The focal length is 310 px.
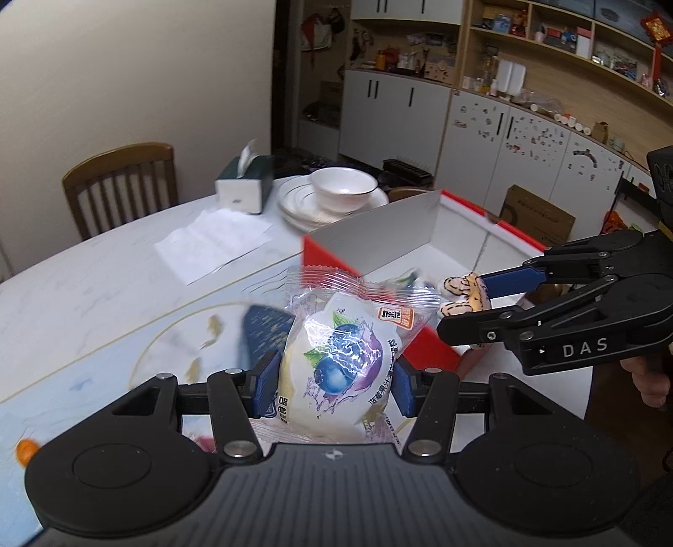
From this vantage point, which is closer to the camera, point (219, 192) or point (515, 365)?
point (515, 365)

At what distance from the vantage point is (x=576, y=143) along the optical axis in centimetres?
124.8

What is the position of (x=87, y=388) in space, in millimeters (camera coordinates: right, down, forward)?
(-289, 126, 270)

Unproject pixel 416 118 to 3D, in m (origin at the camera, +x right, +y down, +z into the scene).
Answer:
(0.588, -1.158, 1.980)

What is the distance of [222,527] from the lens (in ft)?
0.123

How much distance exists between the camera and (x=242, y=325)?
1.233 ft

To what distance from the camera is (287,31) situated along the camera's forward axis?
235.1 centimetres

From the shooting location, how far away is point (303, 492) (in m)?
0.048

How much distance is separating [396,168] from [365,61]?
108.8 centimetres

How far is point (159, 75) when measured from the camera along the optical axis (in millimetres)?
845

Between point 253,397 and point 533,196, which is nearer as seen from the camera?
point 253,397

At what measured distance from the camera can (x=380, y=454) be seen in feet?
0.191

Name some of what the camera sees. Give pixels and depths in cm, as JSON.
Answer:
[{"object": "snack bag", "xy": [341, 362], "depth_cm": 12.5}]

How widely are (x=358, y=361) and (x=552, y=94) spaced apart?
2.242 m

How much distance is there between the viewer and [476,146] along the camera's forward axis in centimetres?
174.4

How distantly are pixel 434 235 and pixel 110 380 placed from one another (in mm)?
539

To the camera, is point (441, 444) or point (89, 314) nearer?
point (441, 444)

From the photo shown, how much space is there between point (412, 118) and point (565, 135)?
1.099 m
